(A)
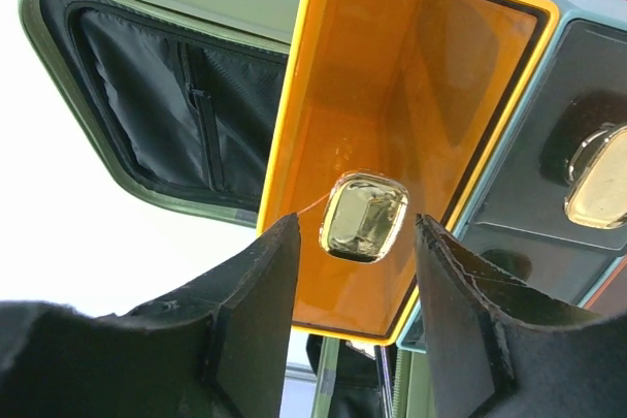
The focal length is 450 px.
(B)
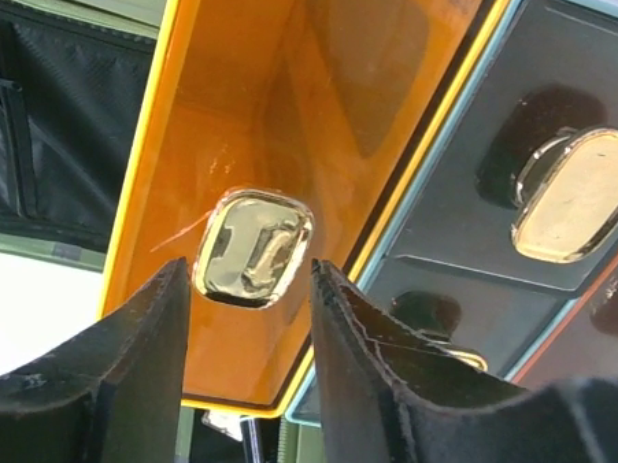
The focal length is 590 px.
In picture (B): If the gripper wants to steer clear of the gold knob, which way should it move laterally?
left
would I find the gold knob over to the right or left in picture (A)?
right
